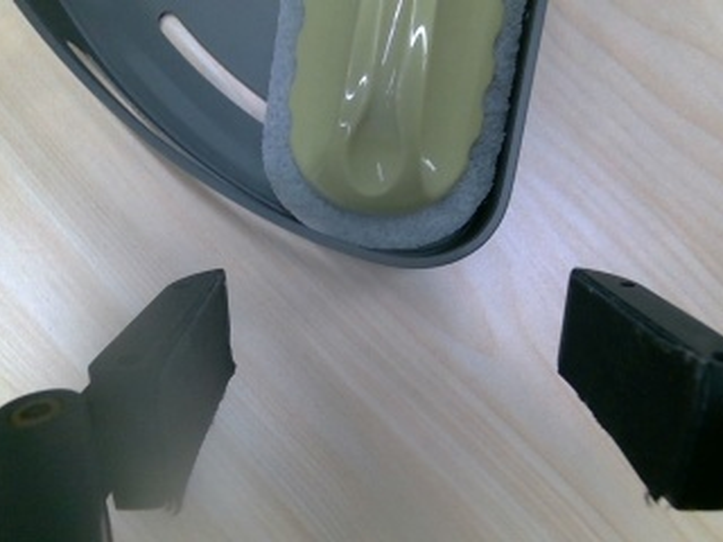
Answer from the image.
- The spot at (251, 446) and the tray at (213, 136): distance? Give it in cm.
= 12.5
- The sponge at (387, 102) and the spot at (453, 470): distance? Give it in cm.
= 14.4
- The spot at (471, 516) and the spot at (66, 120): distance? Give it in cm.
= 22.6
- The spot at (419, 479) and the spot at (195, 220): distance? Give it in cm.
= 13.7
